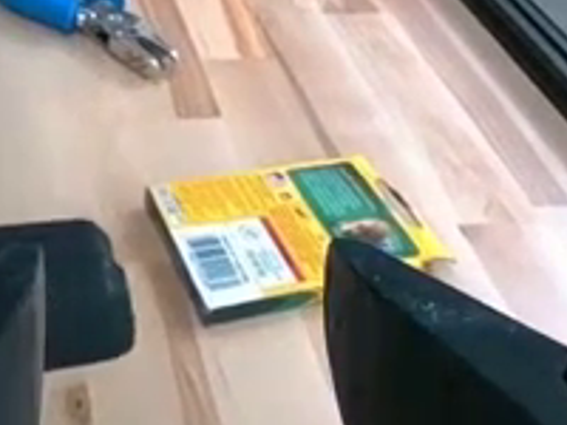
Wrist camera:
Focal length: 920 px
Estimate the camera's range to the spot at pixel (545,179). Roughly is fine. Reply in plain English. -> Close to 48 centimeters.
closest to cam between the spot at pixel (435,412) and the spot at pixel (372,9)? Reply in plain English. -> I'd say the spot at pixel (435,412).
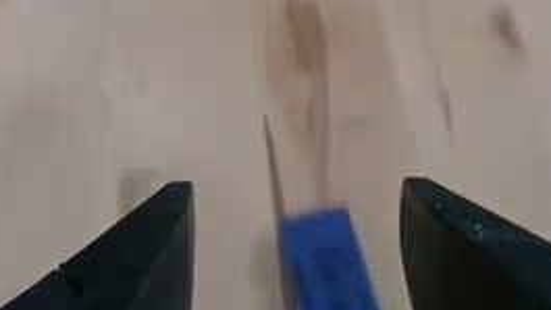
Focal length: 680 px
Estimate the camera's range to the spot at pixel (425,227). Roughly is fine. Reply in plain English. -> Close to 10 centimeters.
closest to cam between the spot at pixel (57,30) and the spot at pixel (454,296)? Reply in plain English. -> I'd say the spot at pixel (454,296).
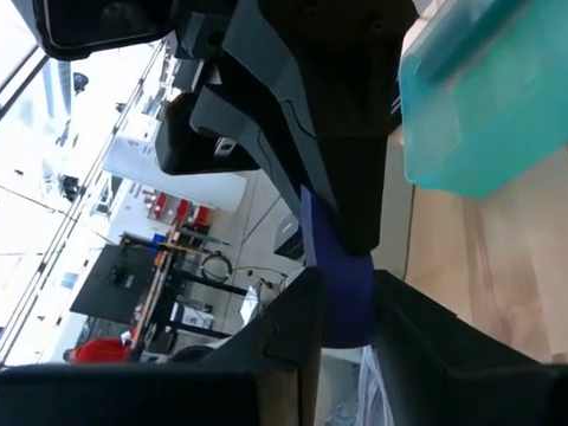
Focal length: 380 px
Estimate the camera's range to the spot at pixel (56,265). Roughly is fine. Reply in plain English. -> Close to 359 centimeters.
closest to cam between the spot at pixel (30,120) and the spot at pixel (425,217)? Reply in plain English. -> I'd say the spot at pixel (425,217).
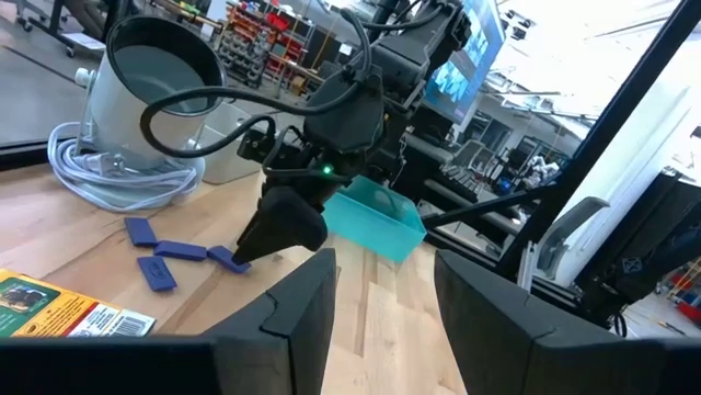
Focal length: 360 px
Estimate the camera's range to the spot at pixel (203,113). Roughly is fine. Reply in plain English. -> Close to 38 centimeters.
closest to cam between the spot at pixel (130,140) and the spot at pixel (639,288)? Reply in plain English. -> I'd say the spot at pixel (130,140).
